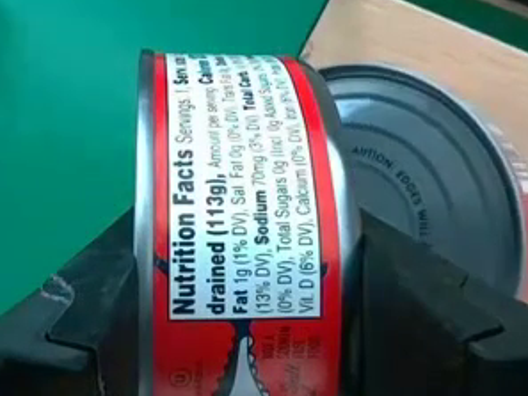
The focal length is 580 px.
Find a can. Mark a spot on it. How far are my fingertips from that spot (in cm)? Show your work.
Where the fingertips would meet: at (253, 235), depth ≈ 10.9 cm
Can: at (248, 229), depth ≈ 8.2 cm
Forward = object depth - fingertip depth = 8.2 - 10.9 = -2.7 cm
Right of the fingertips ≈ -0.3 cm
Down from the fingertips ≈ -0.5 cm
Straight-line distance = sqrt(forward^2 + right^2 + down^2) = sqrt((-2.7)^2 + (-0.3)^2 + (-0.5)^2) = 2.8 cm
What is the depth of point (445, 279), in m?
0.075
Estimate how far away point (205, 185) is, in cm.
8.5
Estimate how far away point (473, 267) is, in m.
0.128
